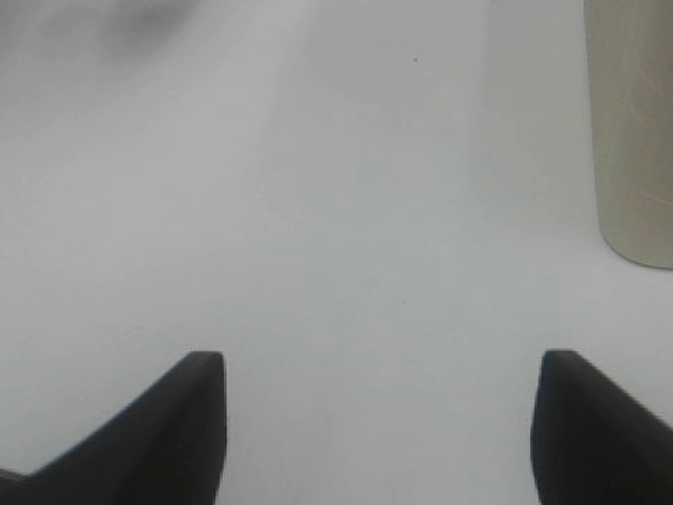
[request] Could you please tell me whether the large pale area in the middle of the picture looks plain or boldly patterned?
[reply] Mostly plain
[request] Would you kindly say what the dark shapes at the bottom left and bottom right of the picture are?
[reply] Gripper fingers
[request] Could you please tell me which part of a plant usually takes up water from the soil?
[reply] The roots
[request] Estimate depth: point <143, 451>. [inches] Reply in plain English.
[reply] The depth is 3.4 inches.
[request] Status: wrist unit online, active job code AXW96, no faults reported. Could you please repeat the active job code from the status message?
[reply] AXW96
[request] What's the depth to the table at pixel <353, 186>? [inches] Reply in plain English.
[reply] Looks like 19.1 inches.
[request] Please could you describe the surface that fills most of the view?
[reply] A smooth, pale grey-white surface
